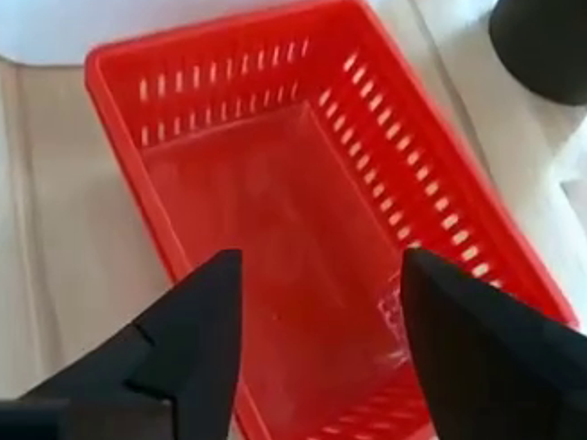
Is the arm lined up on the red basket @ column 313, row 284, give or take 3.8 cm? nope
What is the forward (approach-axis) distance from the jaw tips to the red basket @ column 313, row 284? Tell me briefly. Around 11.3 cm forward.
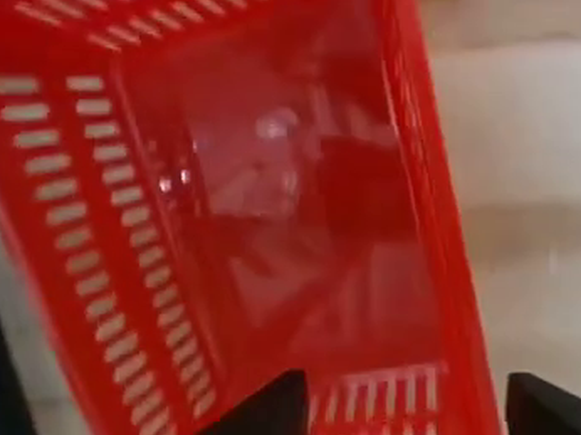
What is the forward (approach-axis) distance from the jaw tips to the red basket @ column 220, row 210? Tell me briefly. Around 10.7 cm forward.
